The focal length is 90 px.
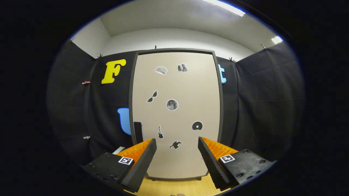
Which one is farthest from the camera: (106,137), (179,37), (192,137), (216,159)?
(179,37)

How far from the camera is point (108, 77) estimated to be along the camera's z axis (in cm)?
74.5

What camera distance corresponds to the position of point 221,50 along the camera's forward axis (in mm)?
1119

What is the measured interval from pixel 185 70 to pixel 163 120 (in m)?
0.244

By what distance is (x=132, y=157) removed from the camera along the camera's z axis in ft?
0.246

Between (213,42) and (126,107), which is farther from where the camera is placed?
(213,42)

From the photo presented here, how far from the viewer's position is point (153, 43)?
0.993 meters

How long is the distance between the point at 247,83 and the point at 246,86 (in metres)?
0.052

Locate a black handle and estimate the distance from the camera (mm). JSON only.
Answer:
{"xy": [138, 132], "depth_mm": 322}

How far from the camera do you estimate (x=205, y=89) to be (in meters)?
0.337

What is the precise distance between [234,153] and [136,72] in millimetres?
423

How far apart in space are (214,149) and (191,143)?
0.258 m

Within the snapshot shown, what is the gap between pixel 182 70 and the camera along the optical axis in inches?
13.61

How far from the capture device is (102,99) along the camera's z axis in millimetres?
705

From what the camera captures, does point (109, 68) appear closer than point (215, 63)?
No

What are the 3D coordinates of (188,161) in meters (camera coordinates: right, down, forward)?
(0.050, 0.309, 0.314)

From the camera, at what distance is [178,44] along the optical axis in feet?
3.414

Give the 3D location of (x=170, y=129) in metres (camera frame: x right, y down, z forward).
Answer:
(-0.023, 0.123, 0.327)
